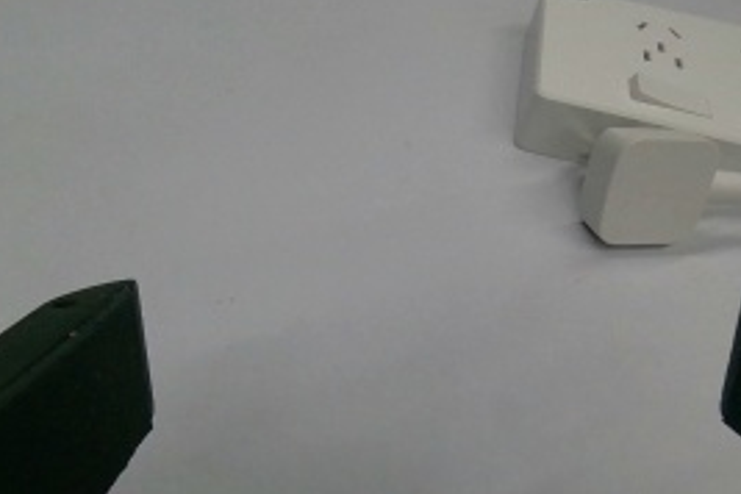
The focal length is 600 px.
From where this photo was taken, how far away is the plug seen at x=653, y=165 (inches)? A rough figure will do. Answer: 7 inches from the camera.
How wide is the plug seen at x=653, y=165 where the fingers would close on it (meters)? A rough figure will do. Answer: roughly 0.04 meters
